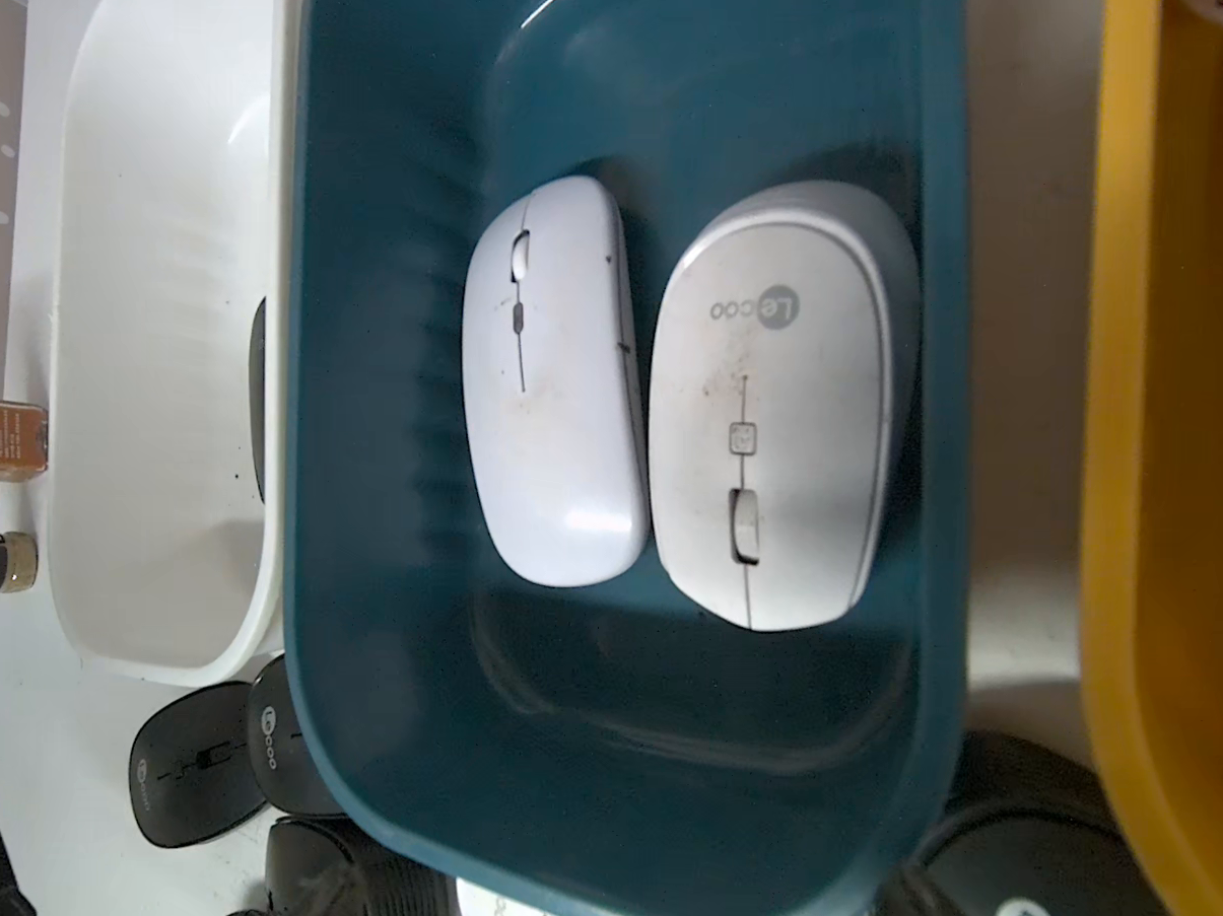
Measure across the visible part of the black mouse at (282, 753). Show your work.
Physical size ≈ 5.1 cm
Opposite edges: (254, 680), (307, 816)
Size in pixels = √((307 - 254)² + (816 - 680)²) = 146 px
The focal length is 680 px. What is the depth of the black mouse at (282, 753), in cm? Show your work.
Depth = focal length · physical size / size in pixels = 680 · 5.1 / 146 = 23.8 cm
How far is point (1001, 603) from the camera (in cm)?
15.0
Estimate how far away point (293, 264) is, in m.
0.185
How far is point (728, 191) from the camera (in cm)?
18.6
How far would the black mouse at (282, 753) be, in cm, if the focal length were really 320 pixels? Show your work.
Depth = focal length · physical size / size in pixels = 320 · 5.1 / 146 = 11.2 cm
